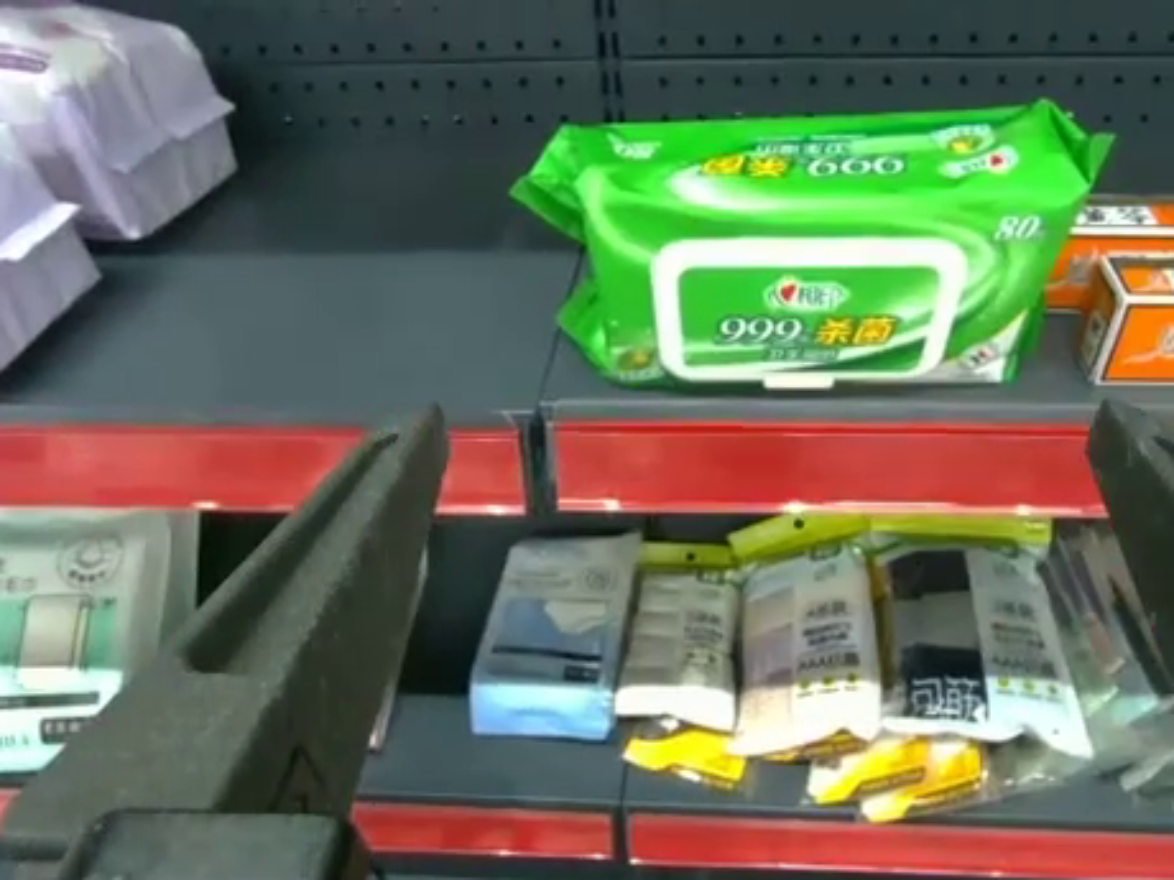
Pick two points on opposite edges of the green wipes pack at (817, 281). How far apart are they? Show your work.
True size ≈ 10.5 cm
Edge pixels: (808, 118), (823, 385)
Size in the image = √((823 − 808)² + (385 − 118)²) = 267 px
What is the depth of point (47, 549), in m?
0.718
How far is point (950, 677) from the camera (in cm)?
62.4
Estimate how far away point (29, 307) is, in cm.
41.0
